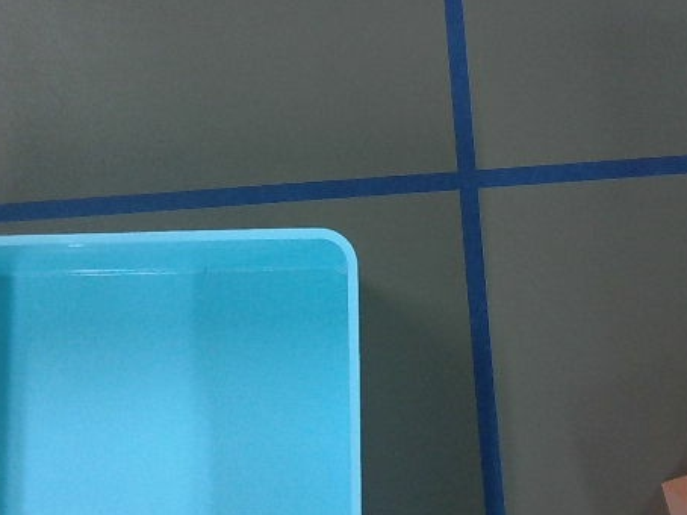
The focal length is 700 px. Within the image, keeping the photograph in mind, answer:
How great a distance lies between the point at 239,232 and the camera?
0.290 m

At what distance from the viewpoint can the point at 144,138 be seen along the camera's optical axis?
401 millimetres

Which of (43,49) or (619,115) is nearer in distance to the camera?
(619,115)

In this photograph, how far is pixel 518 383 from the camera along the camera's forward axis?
377 millimetres

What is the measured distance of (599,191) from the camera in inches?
14.85

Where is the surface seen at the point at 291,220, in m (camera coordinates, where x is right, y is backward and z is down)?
(-0.029, -0.392, -0.021)

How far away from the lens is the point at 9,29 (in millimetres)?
411

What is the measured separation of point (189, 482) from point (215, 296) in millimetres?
99

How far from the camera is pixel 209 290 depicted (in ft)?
1.285

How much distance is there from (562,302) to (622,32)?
0.156 m

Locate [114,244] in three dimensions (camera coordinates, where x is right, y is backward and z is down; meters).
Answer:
(-0.098, -0.311, -0.006)

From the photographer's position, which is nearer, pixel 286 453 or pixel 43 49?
pixel 286 453

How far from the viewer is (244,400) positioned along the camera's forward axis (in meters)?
0.386

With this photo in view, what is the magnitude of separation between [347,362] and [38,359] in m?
0.168

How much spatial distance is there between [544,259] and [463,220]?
0.049 m

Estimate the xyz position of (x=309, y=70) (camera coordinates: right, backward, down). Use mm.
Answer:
(-19, -395, -106)

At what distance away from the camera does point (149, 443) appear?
1.278 feet

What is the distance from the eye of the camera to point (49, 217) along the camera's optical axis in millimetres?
404

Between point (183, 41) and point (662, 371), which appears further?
point (183, 41)

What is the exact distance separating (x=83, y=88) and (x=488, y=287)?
0.832ft

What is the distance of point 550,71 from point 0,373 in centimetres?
34.4
